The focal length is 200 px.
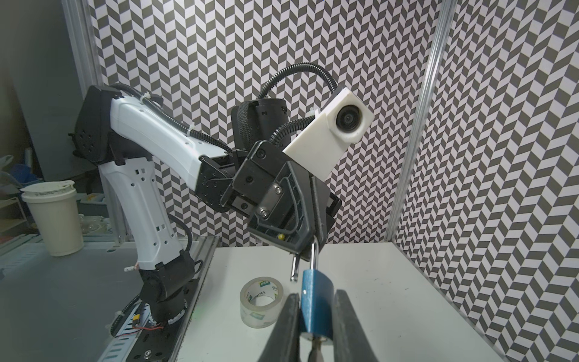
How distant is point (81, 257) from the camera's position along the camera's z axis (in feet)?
1.94

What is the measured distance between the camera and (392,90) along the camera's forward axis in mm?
717

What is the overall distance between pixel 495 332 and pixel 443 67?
73.6 centimetres

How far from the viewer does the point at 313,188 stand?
16.1 cm

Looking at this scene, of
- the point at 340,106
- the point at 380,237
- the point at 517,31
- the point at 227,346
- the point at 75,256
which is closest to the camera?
the point at 340,106

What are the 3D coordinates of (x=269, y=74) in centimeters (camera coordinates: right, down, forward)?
(-12.1, -33.9, 61.6)

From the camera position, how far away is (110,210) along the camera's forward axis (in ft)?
1.97

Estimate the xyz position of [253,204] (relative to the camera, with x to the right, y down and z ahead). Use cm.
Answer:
(-4.9, 1.1, 17.7)

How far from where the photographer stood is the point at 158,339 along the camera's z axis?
0.41 metres

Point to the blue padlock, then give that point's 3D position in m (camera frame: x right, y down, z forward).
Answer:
[316, 291], at (0.003, 0.040, 0.085)

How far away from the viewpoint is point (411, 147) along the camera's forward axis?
0.78 metres

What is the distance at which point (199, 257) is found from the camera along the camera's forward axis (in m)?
0.64

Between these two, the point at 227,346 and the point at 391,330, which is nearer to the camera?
the point at 227,346

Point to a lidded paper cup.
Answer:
(51, 219)

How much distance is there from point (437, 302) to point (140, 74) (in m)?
1.03

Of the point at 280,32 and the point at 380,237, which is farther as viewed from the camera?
the point at 380,237

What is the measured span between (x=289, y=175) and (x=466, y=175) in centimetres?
63.1

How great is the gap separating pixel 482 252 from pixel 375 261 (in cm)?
31.0

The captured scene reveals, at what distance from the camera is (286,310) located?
0.08 metres
